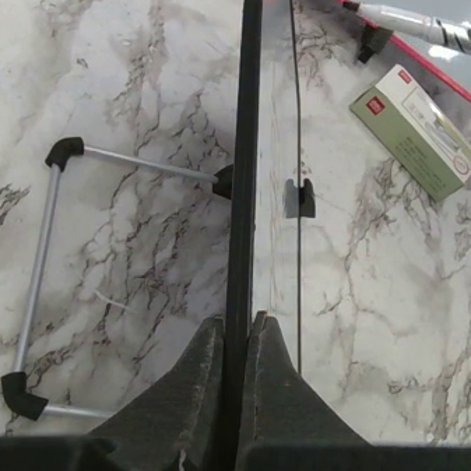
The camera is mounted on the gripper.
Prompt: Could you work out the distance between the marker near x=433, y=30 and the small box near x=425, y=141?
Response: about 0.263 m

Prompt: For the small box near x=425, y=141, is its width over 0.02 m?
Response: yes

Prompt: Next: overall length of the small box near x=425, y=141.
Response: about 0.107 m

